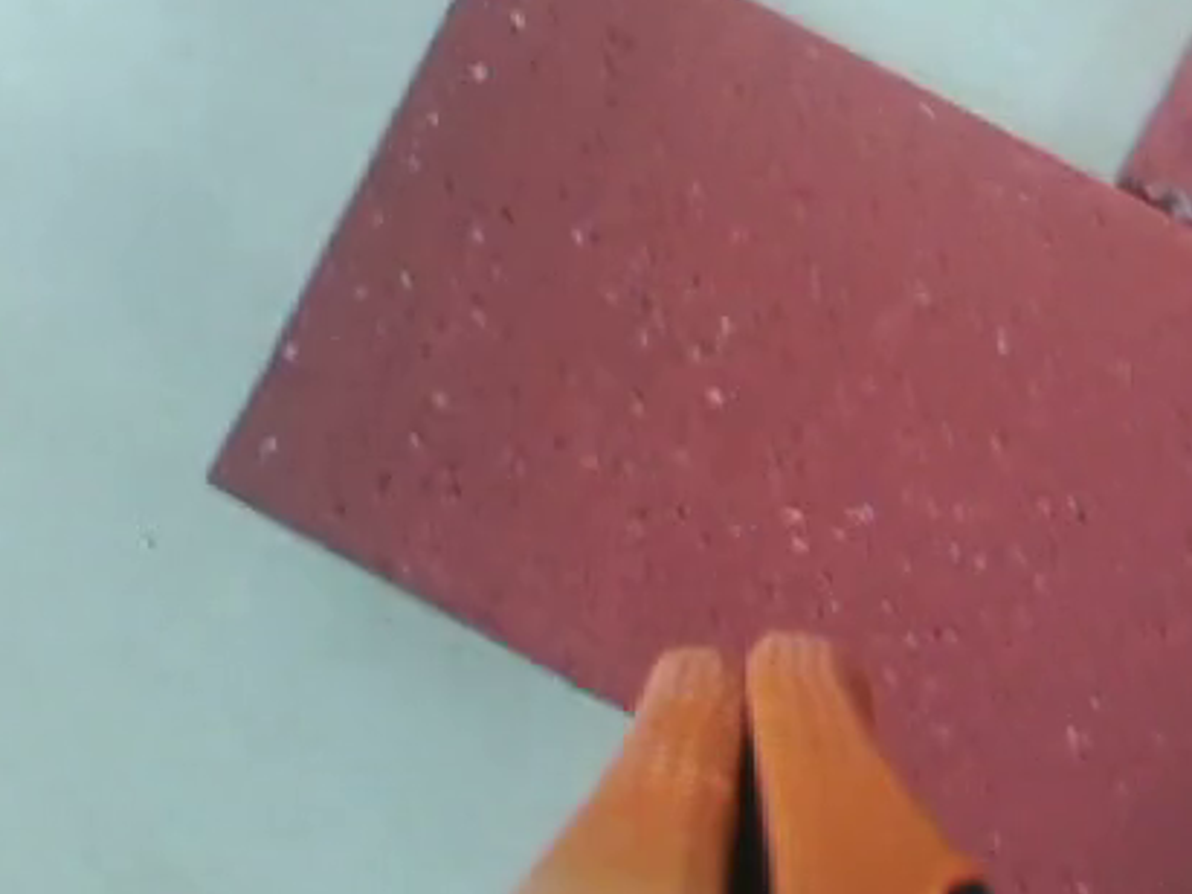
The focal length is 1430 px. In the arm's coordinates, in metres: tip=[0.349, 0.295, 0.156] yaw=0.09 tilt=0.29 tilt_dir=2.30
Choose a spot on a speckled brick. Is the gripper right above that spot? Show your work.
Speckled brick: pixel (996, 491)
Going straight down, the gripper lands at: (869, 472)
Error right in the picture: about 0.021 m
Error up in the picture: about -0.003 m
Picture right, in the arm's axes = (cos(yaw), sin(yaw)) = (cos(0.09), sin(0.09)) = (0.996, 0.090)
Picture up, in the arm's axes = (-sin(yaw), cos(yaw)) = (-0.090, 0.996)
Move = error right * picture right + error up * picture up = 0.021 * (0.996, 0.090) + (-0.003) * (-0.090, 0.996) = (0.021, -0.001) m
Goal = tip + move = (0.349, 0.295) + (0.021, -0.001) = (0.370, 0.294) m
Length of the move = sqrt(0.021^2 + (-0.001)^2) = 0.021 m
Lined up (within 0.02 m)? 0.021 >= 0.02, so no
